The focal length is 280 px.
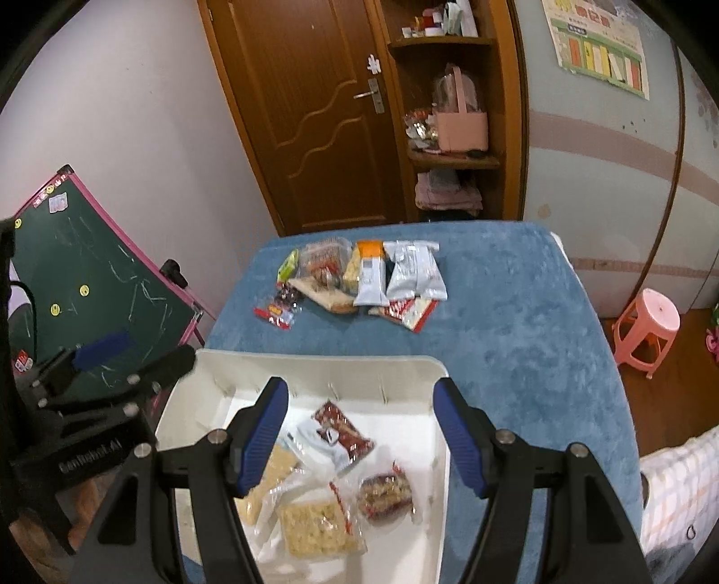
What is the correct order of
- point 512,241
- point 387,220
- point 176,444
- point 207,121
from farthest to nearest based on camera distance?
point 387,220 > point 207,121 > point 512,241 > point 176,444

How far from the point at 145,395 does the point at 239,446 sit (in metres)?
0.06

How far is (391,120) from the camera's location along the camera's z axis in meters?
1.11

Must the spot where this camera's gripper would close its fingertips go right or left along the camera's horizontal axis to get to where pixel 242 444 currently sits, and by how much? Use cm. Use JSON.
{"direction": "left", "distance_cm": 3.7}

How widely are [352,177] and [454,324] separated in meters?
1.28

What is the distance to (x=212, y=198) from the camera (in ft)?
3.68

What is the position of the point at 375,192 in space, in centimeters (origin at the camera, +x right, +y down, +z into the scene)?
(8.3, -65.6, 143.6)

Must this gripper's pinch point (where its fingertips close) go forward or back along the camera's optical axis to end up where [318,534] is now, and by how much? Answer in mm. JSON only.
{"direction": "forward", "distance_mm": 63}

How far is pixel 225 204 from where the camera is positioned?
1215mm

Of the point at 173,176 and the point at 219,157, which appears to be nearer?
the point at 173,176

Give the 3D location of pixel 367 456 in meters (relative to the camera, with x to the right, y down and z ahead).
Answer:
(0.008, 0.160, 0.269)

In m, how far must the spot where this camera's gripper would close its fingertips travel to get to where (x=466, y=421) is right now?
0.06

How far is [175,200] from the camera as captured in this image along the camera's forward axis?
90.3 cm

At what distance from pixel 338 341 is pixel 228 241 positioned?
45.93 inches

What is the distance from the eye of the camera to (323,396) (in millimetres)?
324

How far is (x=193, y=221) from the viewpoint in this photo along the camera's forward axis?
102.4 cm

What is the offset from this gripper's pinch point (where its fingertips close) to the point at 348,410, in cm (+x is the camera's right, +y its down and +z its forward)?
(-1.6, 8.4, 18.3)

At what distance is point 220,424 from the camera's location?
32.3 centimetres

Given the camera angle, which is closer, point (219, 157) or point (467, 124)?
point (467, 124)

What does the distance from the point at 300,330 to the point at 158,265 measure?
2.828 ft

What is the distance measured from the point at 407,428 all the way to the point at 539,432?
0.15m

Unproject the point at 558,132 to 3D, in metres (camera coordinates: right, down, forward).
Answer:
(0.570, -0.510, 0.508)

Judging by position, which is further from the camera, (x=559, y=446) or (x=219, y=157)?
(x=219, y=157)

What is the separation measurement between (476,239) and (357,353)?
326 mm

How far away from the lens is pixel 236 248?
133.7cm

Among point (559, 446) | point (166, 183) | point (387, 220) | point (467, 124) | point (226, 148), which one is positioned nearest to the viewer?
point (559, 446)

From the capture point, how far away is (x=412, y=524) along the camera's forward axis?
0.21m
